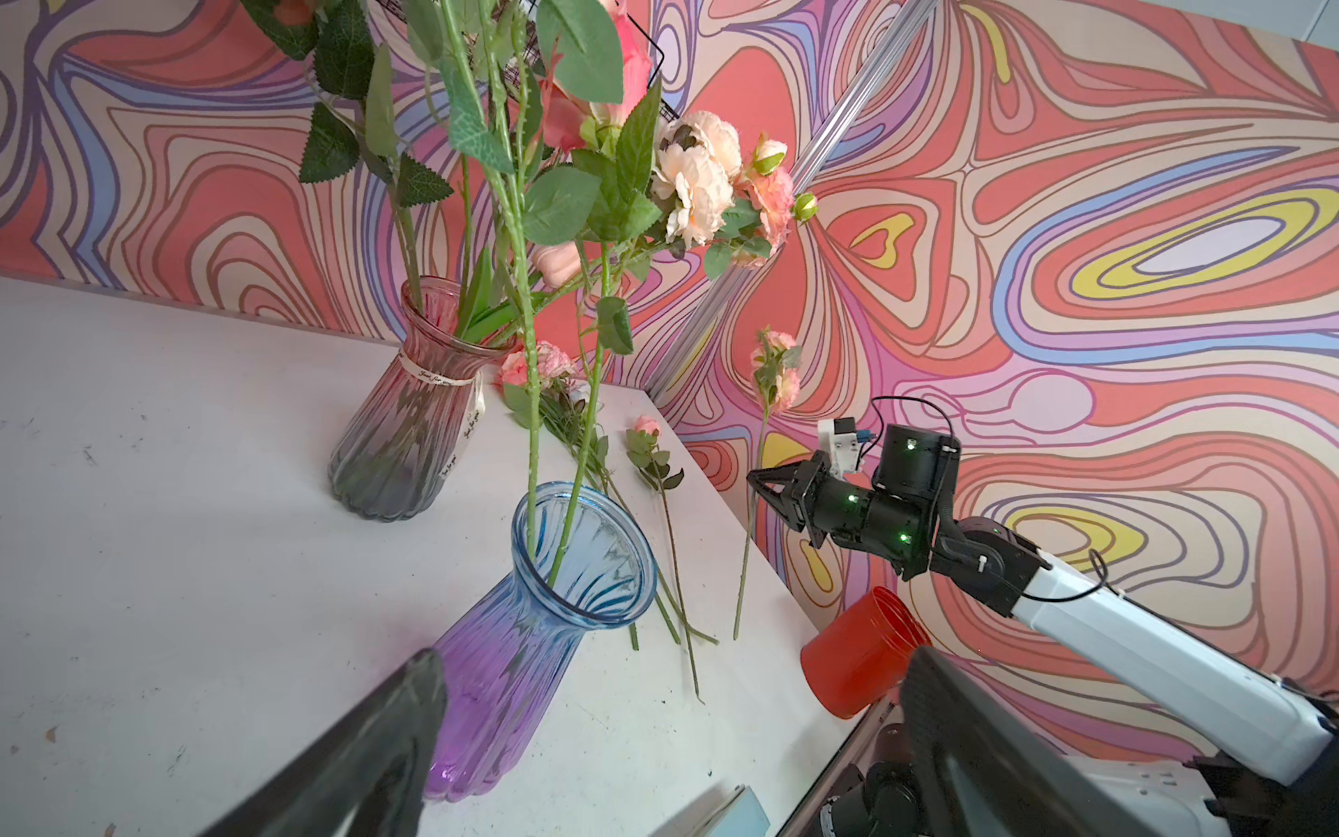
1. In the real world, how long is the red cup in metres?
0.181m
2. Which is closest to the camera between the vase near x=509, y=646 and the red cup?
the vase
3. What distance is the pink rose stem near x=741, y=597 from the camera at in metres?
0.712m
